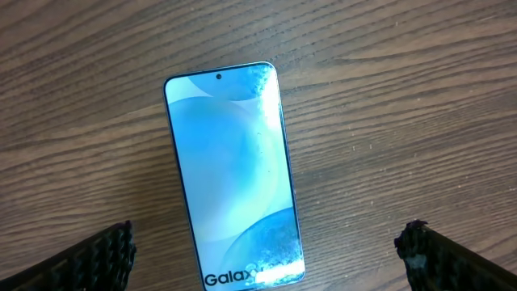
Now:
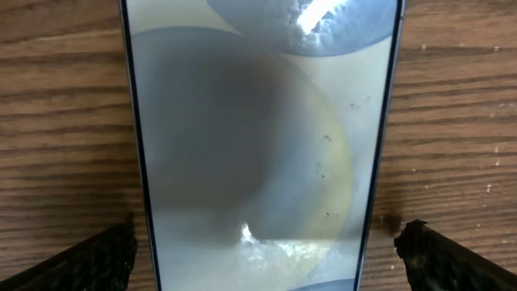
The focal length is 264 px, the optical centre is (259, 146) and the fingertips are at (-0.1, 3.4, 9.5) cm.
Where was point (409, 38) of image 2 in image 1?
[288, 84]
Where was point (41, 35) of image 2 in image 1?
[129, 111]
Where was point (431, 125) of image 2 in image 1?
[312, 121]
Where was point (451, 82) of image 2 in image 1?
[315, 100]
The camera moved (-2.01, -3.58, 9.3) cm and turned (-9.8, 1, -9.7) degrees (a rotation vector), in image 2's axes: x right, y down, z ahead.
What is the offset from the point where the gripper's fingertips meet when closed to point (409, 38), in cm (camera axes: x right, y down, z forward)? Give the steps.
Match in image 1: (288, 84)
Lens distortion: small
Corrected for the turn = (288, 84) rotated by (9.8, -1, 9.7) degrees = (299, 40)
Shift in x = 299 − 409 = -110 px
Pixels from centre = 299 − 259 = 40 px
Depth = (focal length × move right − pixels from centre × move ahead) ÷ shift = (264 × (-2.01) − 40 × 9.3) ÷ (-110) = (-530.64 − 372) ÷ (-110) = -902.64 ÷ (-110) = 8.2 cm
Right of the camera = (x − centre x) × depth ÷ focal length = (409 − 259) × 8.2 ÷ 264 = 4.7 cm
Down from the camera = (y − centre y) × depth ÷ focal length = (38 − 146) × 8.2 ÷ 264 = -3.4 cm
Offset = (right, down, depth) − fingertips = (4.7, -3.4, 8.2) − (-0.1, 3.4, 9.5) = (4.8, -6.8, -1.3) cm
Would the fingertips close on that exact spot? no
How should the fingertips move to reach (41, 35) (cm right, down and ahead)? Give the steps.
Match in image 1: (129, 111)
Lens distortion: small
Corrected for the turn = (129, 111) rotated by (9.8, -1, 9.7) degrees = (129, 40)
Shift in x = 129 − 41 = 88 px
Pixels from centre = 129 − 259 = -130 px
Depth = (focal length × move right − pixels from centre × move ahead) ÷ shift = (264 × (-2.01) − (-130) × 9.3) ÷ 88 = (-530.64 − (-1209)) ÷ 88 = 678.36 ÷ 88 = 7.7 cm
Right of the camera = (x − centre x) × depth ÷ focal length = (41 − 259) × 7.7 ÷ 264 = -6.4 cm
Down from the camera = (y − centre y) × depth ÷ focal length = (35 − 146) × 7.7 ÷ 264 = -3.2 cm
Offset = (right, down, depth) − fingertips = (-6.4, -3.2, 7.7) − (-0.1, 3.4, 9.5) = (-6.3, -6.6, -1.8) cm
Would the fingertips close on that exact spot? no
